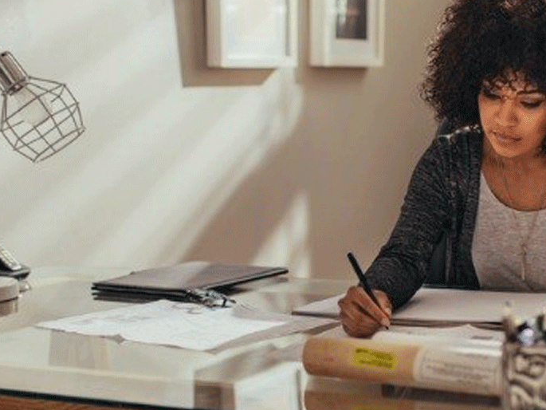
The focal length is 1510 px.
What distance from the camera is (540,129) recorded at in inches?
94.9

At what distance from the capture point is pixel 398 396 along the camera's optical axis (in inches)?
62.6

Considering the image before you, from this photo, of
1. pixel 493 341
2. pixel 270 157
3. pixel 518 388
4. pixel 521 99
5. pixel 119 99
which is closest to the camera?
pixel 518 388

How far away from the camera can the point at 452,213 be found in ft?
8.53

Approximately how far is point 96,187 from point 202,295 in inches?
40.8

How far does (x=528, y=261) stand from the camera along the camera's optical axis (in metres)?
2.54

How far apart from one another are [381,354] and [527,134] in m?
0.89

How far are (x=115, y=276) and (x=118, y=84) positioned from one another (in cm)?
77

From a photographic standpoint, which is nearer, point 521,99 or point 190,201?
point 521,99

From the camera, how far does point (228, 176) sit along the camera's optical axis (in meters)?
3.81

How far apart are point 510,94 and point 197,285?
1.90 feet

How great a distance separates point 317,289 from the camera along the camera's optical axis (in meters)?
2.45

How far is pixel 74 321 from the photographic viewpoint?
2.14m

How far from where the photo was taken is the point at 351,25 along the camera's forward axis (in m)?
4.27

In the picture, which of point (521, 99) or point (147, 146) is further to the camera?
point (147, 146)

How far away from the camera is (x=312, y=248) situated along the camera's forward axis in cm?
424

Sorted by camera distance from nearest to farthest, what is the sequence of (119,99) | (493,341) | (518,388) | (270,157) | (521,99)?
(518,388) < (493,341) < (521,99) < (119,99) < (270,157)

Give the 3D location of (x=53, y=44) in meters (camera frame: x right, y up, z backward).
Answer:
(-0.44, 0.33, -3.14)

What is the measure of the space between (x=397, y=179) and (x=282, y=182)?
0.75m

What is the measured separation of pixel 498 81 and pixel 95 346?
2.56 feet

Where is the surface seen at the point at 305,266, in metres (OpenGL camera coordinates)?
(0.09, -0.17, -4.21)

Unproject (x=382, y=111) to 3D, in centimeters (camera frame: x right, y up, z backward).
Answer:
(33, 28, -457)

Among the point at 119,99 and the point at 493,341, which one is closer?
the point at 493,341
